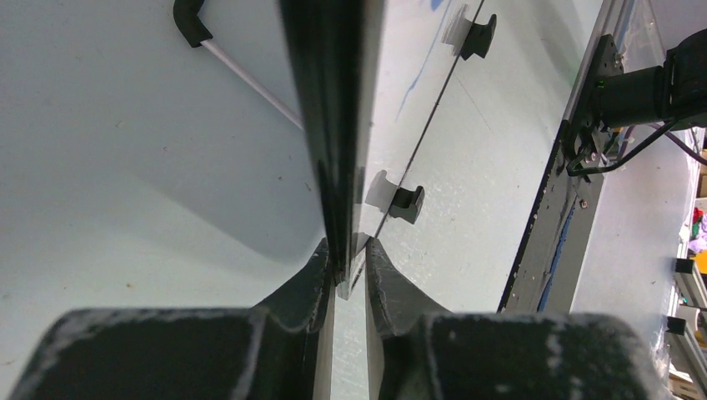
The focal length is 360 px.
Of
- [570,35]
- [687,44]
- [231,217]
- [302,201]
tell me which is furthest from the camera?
[570,35]

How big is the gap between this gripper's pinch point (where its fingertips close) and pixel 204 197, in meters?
0.078

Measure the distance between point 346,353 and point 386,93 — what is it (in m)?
0.169

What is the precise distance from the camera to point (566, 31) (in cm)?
41.3

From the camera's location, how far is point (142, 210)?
0.157 metres

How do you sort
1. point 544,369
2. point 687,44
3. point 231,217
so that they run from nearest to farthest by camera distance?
1. point 544,369
2. point 231,217
3. point 687,44

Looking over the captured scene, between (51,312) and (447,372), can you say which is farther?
(51,312)

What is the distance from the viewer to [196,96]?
17.1 cm

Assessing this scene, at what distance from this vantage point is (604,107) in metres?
0.421

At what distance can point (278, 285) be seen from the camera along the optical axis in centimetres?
19.6

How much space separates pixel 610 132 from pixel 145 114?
0.517 m

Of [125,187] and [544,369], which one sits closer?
[544,369]

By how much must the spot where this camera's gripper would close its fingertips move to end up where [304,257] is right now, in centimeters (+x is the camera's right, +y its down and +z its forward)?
(-2.8, 1.4, 5.7)

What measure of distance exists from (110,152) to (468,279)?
10.30 inches

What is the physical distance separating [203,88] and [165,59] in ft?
0.064

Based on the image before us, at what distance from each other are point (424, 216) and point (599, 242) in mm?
330

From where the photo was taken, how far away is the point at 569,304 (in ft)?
1.325

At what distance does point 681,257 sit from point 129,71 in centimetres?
94.0

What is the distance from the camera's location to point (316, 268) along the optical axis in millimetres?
104

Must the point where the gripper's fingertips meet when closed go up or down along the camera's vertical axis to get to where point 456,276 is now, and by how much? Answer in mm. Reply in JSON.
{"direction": "down", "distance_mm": 42}

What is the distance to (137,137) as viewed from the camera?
156mm

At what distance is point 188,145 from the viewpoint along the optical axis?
169 millimetres

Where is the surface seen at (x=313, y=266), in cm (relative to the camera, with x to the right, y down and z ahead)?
(-1.2, 1.9, 10.6)

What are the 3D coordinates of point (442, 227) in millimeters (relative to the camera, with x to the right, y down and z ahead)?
(67, 21, 278)

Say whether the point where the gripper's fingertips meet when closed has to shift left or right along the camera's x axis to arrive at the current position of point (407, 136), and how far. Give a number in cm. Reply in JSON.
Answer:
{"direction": "right", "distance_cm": 3.8}

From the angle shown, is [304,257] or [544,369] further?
[304,257]

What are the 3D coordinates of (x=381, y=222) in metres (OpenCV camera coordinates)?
(0.017, 0.015, 0.239)
